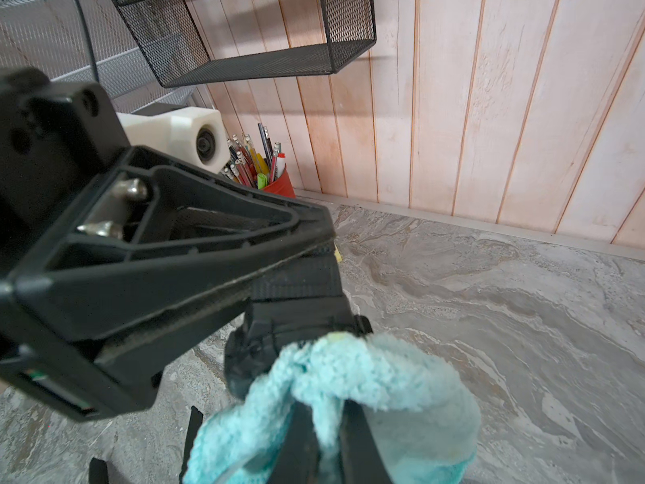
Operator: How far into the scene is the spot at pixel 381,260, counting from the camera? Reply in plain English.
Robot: 43.1 cm from the camera.
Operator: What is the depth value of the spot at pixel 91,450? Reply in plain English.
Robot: Somewhere near 34.7 cm.
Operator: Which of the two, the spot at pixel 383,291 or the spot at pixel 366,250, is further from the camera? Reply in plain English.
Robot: The spot at pixel 366,250, it's more distant.
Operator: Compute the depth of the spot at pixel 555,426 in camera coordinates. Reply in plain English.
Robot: The depth is 25.0 cm.
